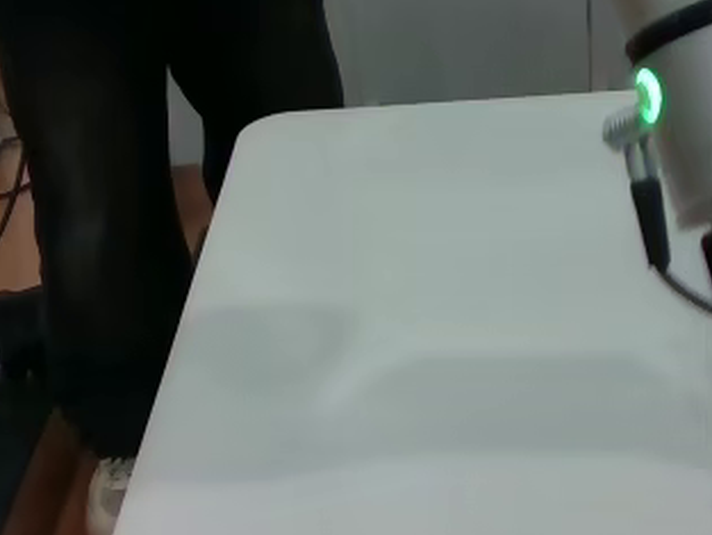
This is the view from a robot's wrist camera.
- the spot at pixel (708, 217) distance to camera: 13.8 inches
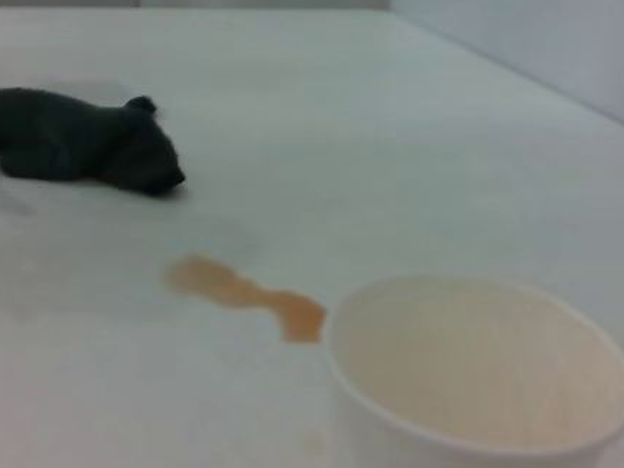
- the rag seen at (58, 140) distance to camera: 17.1 inches
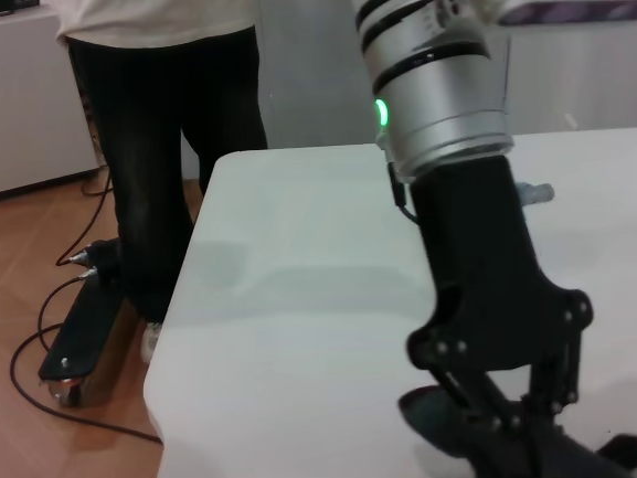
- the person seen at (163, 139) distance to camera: 50.5 inches
